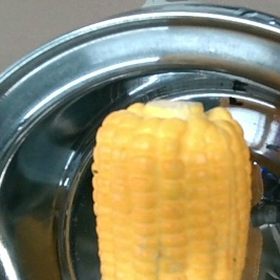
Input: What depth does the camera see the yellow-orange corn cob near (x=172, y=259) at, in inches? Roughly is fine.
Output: Approximately 4 in.
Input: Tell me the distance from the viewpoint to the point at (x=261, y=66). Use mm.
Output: Approximately 139 mm.
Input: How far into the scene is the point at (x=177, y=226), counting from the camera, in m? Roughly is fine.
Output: Approximately 0.11 m.
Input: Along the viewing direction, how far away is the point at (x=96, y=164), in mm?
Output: Approximately 117 mm.
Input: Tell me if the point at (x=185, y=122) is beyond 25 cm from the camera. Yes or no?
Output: No.
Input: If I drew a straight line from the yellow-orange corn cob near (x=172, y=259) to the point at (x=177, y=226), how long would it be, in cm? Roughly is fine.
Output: Approximately 1 cm.
